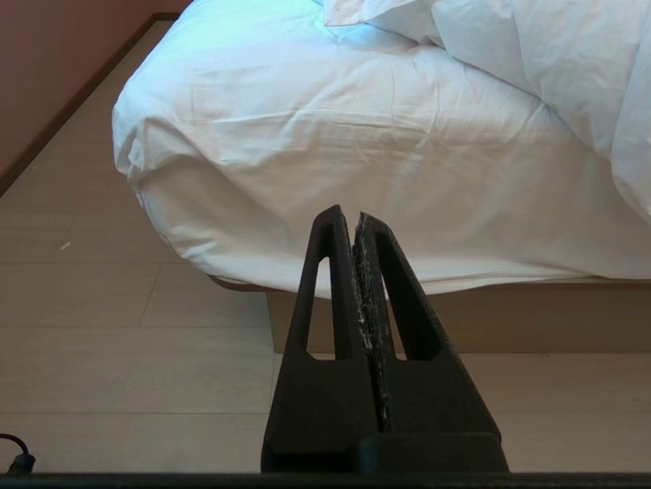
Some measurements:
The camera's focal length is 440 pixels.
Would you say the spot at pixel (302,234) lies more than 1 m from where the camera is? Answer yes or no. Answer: no
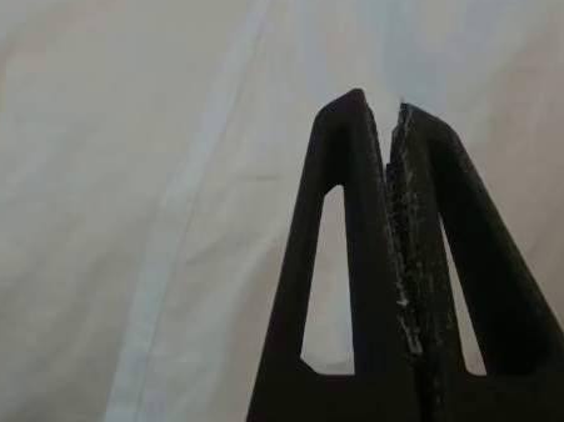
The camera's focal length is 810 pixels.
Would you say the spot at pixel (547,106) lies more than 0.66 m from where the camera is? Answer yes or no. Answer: no
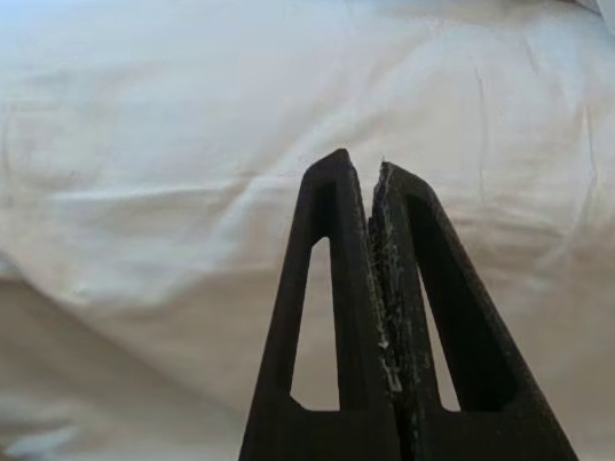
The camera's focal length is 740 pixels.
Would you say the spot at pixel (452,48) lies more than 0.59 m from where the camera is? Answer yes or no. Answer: no
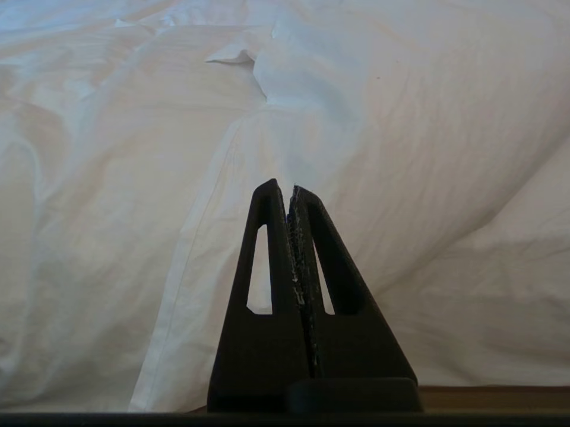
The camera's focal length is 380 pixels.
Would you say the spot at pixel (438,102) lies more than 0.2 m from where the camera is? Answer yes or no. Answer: yes
